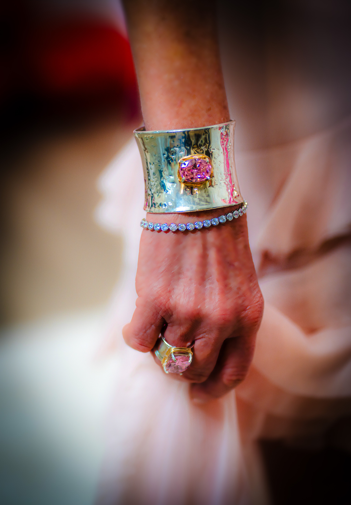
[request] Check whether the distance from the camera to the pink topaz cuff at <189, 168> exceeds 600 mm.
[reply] No
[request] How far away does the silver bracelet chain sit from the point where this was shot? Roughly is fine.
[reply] Approximately 263 mm
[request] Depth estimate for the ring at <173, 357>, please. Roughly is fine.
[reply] Approximately 285 mm
